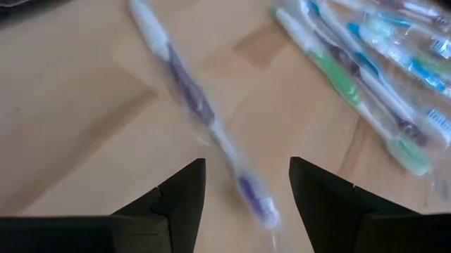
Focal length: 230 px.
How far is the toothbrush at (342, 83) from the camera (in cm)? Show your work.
True size: about 18.5 cm
Endpoints: (274, 12), (426, 172)
Size in pixels = sqrt((426 - 274)^2 + (172 - 12)^2) = 221 px
Distance from the camera = focal length * true size / size in pixels = 230 * 18.5 / 221 = 19.3 cm
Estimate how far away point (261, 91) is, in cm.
16.4
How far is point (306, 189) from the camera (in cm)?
8.6
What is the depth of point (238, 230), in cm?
11.7
